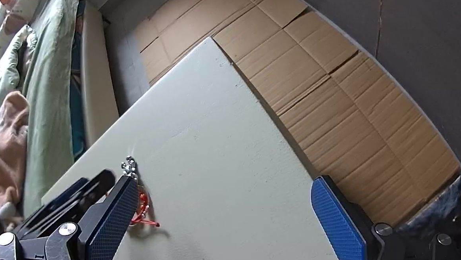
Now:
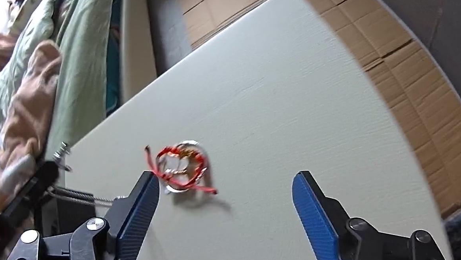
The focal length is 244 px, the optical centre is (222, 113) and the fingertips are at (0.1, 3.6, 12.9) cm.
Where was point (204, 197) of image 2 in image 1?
[151, 229]
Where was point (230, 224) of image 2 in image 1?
[172, 249]
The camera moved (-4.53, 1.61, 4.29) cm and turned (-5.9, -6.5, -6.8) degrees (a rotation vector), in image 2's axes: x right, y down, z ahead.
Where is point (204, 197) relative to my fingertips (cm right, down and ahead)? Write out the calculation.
Match in image 1: (151, 229)
Lens distortion: too large to triangulate
Estimated depth ≈ 20.4 cm
Right of the camera ≈ -1.6 cm
Down from the camera ≈ 7.3 cm
From the fingertips = (right, down, depth) − fingertips = (-1.6, 7.3, 20.4) − (0.1, 3.6, 12.9) = (-1.7, 3.7, 7.5) cm
Between the fingers? no
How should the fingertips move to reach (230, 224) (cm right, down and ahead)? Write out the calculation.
Match in image 1: (172, 249)
Lens distortion: too large to triangulate
Estimated depth ≈ 18.3 cm
Right of the camera ≈ 0.6 cm
Down from the camera ≈ 9.0 cm
From the fingertips = (right, down, depth) − fingertips = (0.6, 9.0, 18.3) − (0.1, 3.6, 12.9) = (0.5, 5.4, 5.4) cm
Between the fingers? no
